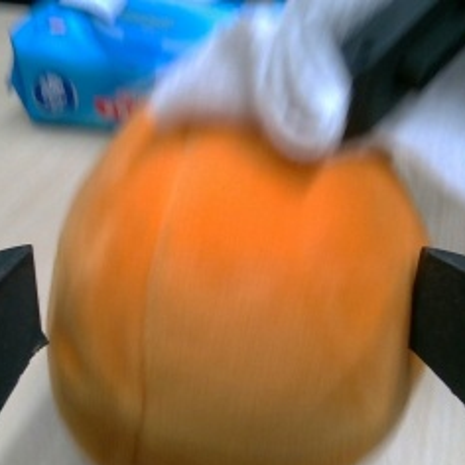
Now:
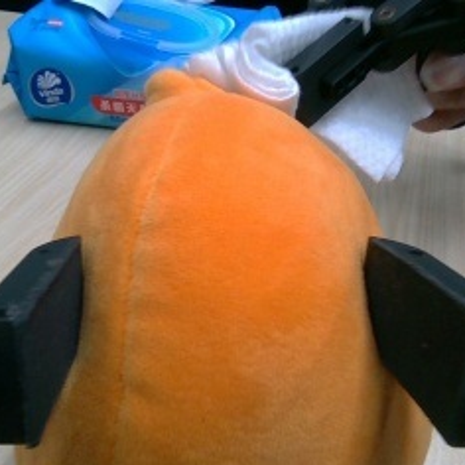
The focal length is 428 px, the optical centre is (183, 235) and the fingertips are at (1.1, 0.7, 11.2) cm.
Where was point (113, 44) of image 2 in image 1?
[116, 45]
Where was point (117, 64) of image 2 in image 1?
[119, 64]
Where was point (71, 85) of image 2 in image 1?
[74, 90]
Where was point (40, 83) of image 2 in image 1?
[43, 88]
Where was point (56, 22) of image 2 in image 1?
[59, 28]
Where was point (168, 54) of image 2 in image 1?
[174, 51]
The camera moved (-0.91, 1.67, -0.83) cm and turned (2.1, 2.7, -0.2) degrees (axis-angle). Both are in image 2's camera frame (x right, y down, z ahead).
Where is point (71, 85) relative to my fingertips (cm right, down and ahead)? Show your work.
Same point in image 1: (74, 90)
Lens distortion: small
Without the rotation = (74, 90) rotated by (-2.1, -2.7, 0.2) degrees = (54, 105)
Disparity in y = 105 - 85 = 20 px
Pixels from centre = 105 - 235 = -130 px
Depth = (focal length * move down - pixels from centre * move ahead) / disparity = (428 * 1.67 - (-130) * (-0.83)) / 20 = (714.76 - 107.9) / 20 = 606.86 / 20 = 30.3 cm
Right of the camera = (x - centre x) * depth / focal length = (71 - 183) * 30.3 / 428 = -7.9 cm
Down from the camera = (y - centre y) * depth / focal length = (85 - 235) * 30.3 / 428 = -10.6 cm
From the fingertips = (right, down, depth) - fingertips = (-7.9, -10.6, 30.3) - (1.1, 0.7, 11.2) = (-9.0, -11.3, 19.1) cm
Between the fingers? no
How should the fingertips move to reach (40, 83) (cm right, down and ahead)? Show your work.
Same point in image 1: (43, 88)
Lens distortion: small
Without the rotation = (43, 88) rotated by (-2.1, -2.7, 0.2) degrees = (23, 103)
Disparity in y = 103 - 83 = 20 px
Pixels from centre = 103 - 235 = -132 px
Depth = (focal length * move down - pixels from centre * move ahead) / disparity = (428 * 1.67 - (-132) * (-0.83)) / 20 = (714.76 - 109.56) / 20 = 605.2 / 20 = 30.3 cm
Right of the camera = (x - centre x) * depth / focal length = (40 - 183) * 30.3 / 428 = -10.1 cm
Down from the camera = (y - centre y) * depth / focal length = (83 - 235) * 30.3 / 428 = -10.8 cm
From the fingertips = (right, down, depth) - fingertips = (-10.1, -10.8, 30.3) - (1.1, 0.7, 11.2) = (-11.2, -11.5, 19.1) cm
Between the fingers? no
